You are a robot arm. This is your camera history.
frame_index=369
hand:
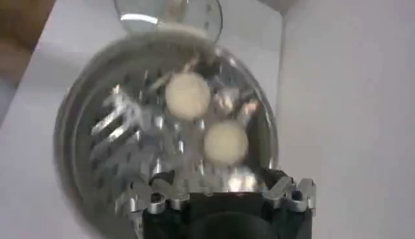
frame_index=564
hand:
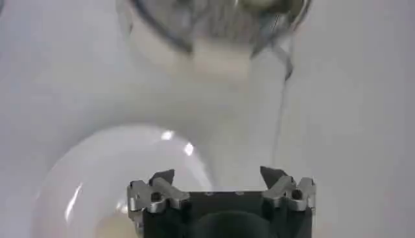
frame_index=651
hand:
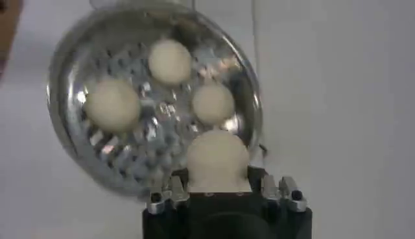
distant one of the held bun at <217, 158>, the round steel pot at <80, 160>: round steel pot
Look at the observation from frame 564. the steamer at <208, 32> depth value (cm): 32.1
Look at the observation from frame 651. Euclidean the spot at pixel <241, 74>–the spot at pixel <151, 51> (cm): 15.7
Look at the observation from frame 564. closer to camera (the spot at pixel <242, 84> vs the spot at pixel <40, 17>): spot at pixel <40, 17>
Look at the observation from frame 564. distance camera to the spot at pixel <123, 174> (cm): 39.3
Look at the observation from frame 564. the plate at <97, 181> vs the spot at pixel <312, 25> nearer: plate at <97, 181>
